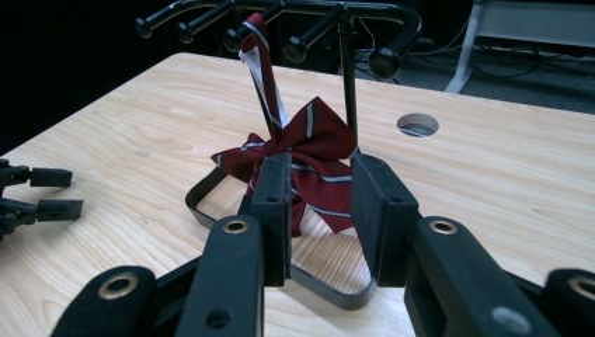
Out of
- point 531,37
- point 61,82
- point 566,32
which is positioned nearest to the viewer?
point 61,82

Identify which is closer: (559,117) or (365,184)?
(365,184)

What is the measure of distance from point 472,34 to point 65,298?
1.61m

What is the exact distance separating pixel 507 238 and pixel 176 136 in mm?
412

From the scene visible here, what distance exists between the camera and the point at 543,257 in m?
0.24

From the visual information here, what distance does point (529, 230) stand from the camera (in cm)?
25.9

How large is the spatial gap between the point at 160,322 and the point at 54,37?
98.2 cm

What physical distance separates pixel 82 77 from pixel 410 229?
104.7cm

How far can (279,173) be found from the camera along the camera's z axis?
0.09m

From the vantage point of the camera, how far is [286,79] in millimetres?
512

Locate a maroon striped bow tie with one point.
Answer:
[316,150]

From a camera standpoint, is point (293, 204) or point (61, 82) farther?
point (61, 82)

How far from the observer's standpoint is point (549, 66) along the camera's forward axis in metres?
1.53

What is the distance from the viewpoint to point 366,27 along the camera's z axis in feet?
5.89

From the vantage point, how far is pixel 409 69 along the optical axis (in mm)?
1713

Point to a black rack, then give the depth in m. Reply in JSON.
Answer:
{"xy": [350, 69], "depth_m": 0.199}

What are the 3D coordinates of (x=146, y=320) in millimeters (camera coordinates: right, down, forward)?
(-28, 28, 56)

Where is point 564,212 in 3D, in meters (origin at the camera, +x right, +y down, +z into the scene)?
(0.237, 0.038, 0.267)

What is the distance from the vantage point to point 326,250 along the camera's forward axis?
26.5cm
